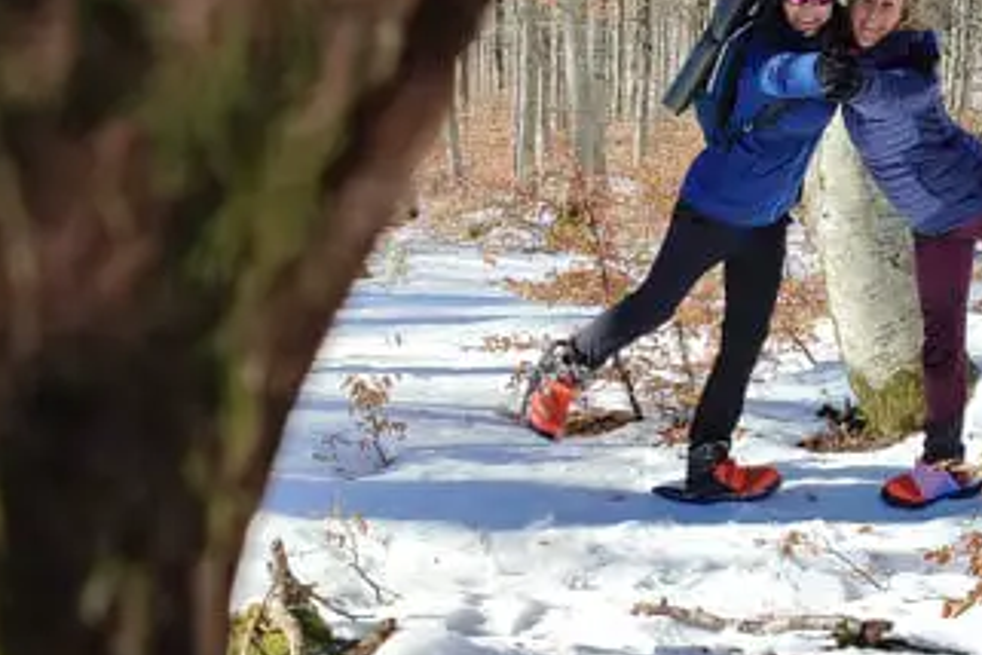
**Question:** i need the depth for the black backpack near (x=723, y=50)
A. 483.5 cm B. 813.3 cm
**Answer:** A

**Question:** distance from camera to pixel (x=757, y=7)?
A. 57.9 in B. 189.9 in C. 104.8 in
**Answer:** B

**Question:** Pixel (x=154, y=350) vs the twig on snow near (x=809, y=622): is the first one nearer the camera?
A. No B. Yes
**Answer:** B

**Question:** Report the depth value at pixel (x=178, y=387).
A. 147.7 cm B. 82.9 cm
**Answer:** A

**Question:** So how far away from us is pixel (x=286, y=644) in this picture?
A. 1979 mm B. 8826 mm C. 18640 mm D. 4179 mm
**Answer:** D

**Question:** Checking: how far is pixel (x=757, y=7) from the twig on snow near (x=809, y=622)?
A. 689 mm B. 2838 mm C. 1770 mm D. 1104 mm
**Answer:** C

